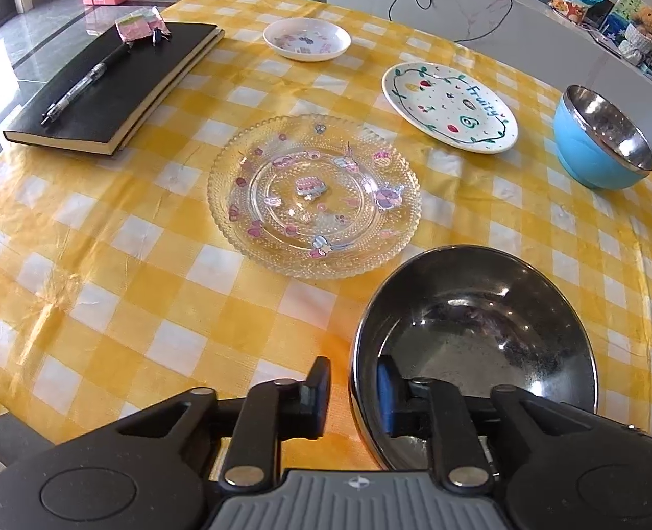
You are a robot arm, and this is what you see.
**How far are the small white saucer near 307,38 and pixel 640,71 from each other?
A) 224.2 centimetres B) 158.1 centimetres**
B

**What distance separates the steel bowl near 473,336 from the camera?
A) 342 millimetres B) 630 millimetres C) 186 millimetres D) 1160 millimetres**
C

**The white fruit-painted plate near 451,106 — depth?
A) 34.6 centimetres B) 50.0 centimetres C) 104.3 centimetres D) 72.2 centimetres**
A

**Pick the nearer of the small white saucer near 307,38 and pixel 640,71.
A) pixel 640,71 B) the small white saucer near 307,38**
B

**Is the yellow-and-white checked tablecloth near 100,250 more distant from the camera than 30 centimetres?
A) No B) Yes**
A

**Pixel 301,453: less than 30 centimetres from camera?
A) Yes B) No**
A

